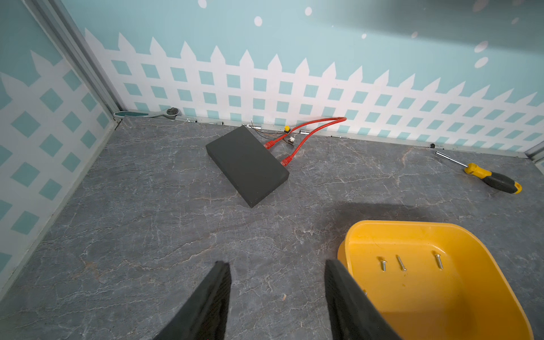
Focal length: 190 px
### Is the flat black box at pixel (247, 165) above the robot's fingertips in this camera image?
Yes

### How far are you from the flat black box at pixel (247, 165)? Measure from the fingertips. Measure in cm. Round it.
About 30 centimetres

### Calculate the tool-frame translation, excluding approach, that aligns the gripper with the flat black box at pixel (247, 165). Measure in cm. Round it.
Left 5 centimetres; down 9 centimetres

